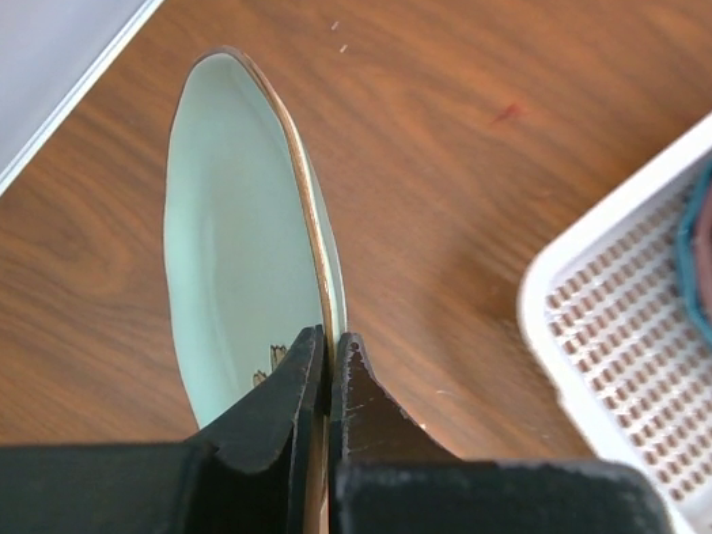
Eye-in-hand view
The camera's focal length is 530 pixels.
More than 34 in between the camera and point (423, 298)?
No
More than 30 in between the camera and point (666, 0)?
No
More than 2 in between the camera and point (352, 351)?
Yes
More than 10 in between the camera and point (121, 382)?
Yes
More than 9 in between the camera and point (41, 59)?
Yes
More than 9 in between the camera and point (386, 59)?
Yes
